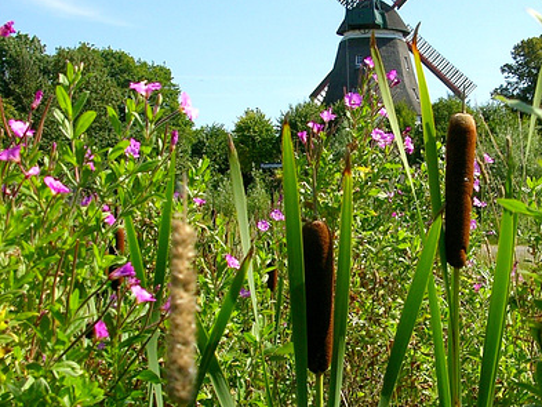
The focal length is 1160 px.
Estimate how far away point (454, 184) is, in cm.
152.4
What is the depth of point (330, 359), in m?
1.48
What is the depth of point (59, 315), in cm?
163.6
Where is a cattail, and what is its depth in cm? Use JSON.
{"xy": [181, 315], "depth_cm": 97.0}
